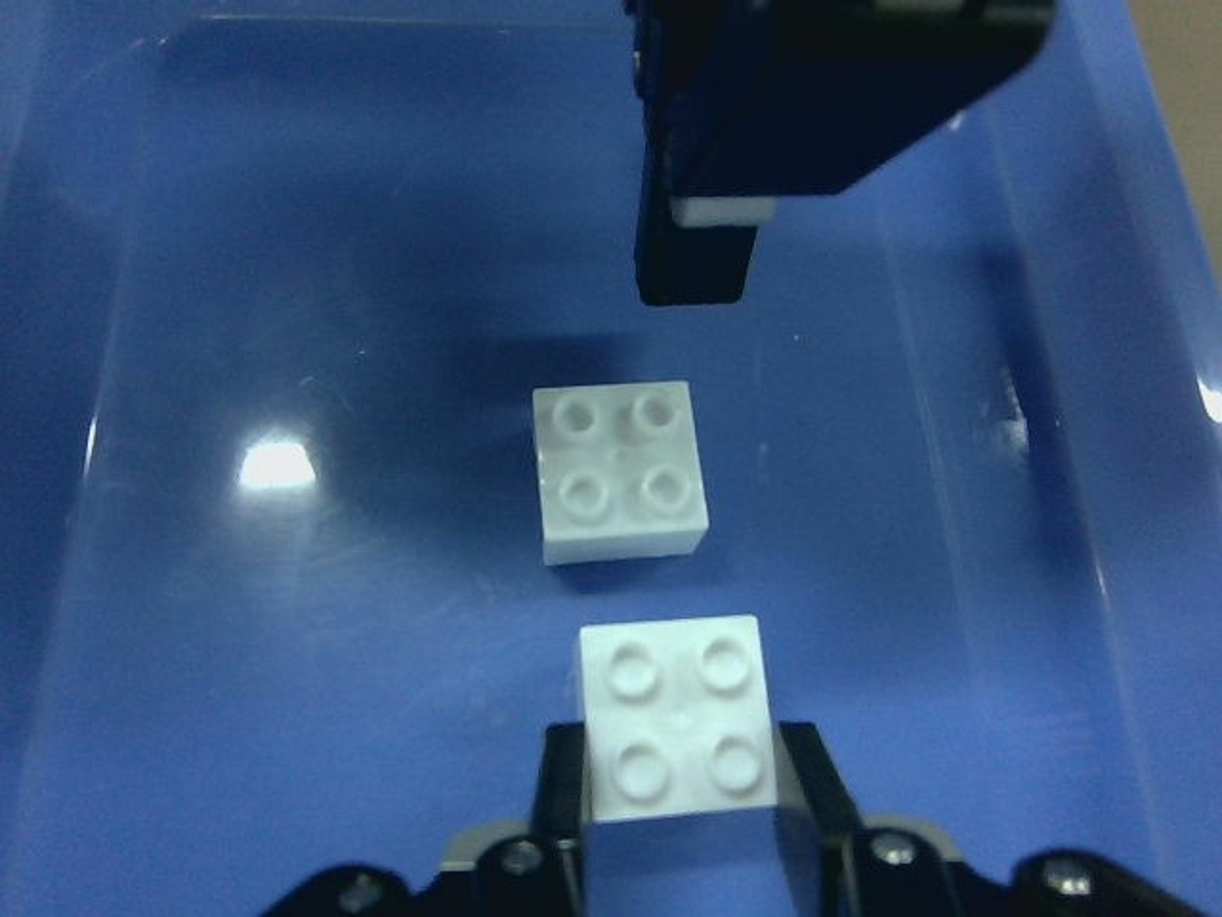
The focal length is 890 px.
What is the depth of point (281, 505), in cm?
18.7
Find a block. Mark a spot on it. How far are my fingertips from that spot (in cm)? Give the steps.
Where the fingertips would meet: pixel (680, 778), depth ≈ 16.0 cm
Block: pixel (673, 688), depth ≈ 15.3 cm
Forward = object depth - fingertip depth = 15.3 - 16.0 = -0.7 cm
Right of the fingertips ≈ -0.2 cm
Down from the fingertips ≈ -1.8 cm
Distance = √(forward² + right² + down²) = √((-0.7)² + (-0.2)² + (-1.8)²) = 1.9 cm
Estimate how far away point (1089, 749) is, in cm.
18.3
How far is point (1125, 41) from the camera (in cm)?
21.5
